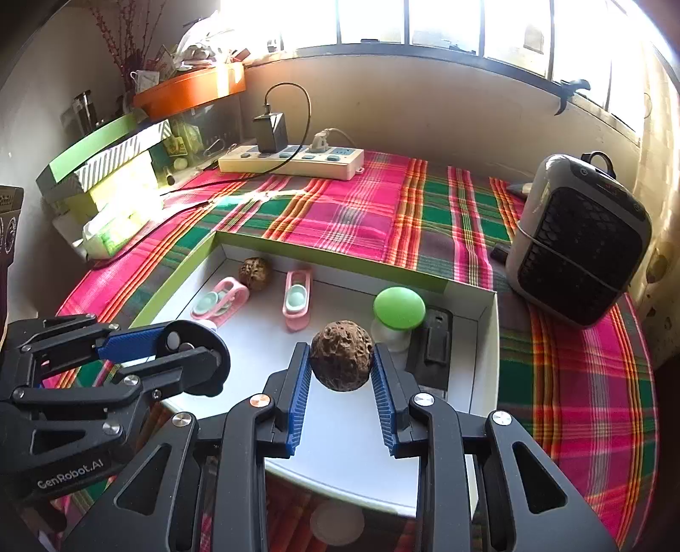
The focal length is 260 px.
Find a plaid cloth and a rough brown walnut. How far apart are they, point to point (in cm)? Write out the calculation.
Plaid cloth: pixel (553, 380), depth: about 14.1 cm
Rough brown walnut: pixel (343, 347), depth: about 10.2 cm
Offset across the image: about 17.2 cm
Depth offset = 14.1 - 10.2 = 3.9 cm
Total distance = sqrt(offset across the image^2 + depth offset^2) = sqrt(17.2^2 + 3.9^2) = 17.6 cm
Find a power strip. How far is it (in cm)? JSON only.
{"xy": [338, 163], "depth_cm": 33.6}
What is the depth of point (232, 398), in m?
0.150
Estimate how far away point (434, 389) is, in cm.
13.3
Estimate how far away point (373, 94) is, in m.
0.409
